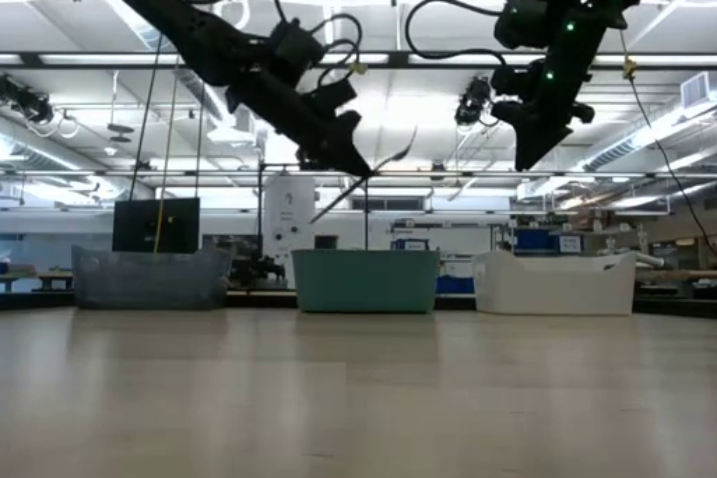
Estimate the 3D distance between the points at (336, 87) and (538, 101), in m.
0.267
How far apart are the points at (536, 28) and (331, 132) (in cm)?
29.6
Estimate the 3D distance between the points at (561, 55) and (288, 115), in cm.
34.8
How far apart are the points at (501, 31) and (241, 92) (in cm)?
36.3
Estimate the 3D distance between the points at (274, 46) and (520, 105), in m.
0.325
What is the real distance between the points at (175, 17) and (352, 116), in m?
0.234
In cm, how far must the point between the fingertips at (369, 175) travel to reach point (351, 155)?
4.5
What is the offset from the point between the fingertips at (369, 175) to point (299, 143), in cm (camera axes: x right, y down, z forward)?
-9.7, -3.7, -4.7
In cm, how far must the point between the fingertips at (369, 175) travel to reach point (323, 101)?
12.5
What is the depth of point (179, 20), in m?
0.532
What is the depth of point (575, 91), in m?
0.583
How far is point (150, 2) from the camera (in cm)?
51.5
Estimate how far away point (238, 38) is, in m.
0.552
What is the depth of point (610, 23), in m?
0.525
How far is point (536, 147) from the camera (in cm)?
61.5
